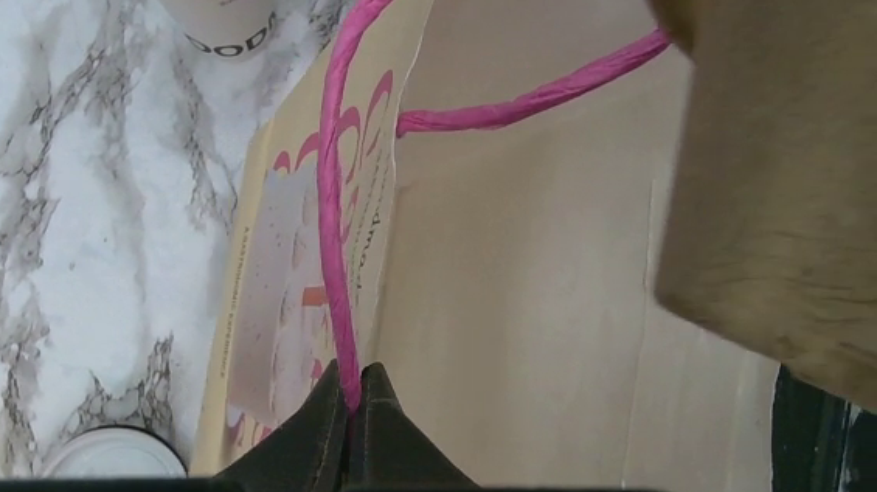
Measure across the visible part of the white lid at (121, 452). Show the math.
Actual size ≈ 6.6 cm
Endpoints: (58, 452), (173, 452)
Apparent size = 173 − 58 = 115 px
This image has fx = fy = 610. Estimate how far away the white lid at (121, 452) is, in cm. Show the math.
Depth = focal length × actual size / apparent size = 610 × 6.6 / 115 = 35.0 cm
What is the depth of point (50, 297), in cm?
40.6
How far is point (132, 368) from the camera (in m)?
0.405
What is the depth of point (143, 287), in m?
0.410
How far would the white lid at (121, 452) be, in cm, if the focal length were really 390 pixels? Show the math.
Depth = focal length × actual size / apparent size = 390 × 6.6 / 115 = 22.4 cm
